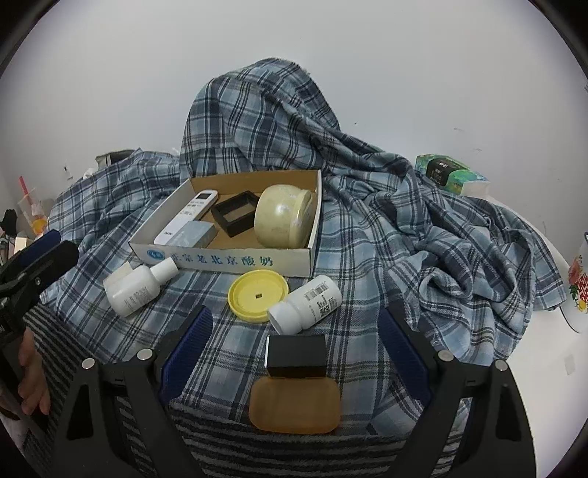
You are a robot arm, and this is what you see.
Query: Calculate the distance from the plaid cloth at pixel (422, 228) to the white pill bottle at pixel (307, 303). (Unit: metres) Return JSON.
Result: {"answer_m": 0.191}
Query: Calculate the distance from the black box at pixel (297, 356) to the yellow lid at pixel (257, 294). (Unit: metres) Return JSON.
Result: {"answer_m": 0.086}
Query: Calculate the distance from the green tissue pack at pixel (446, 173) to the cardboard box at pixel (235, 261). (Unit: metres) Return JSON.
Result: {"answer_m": 0.366}
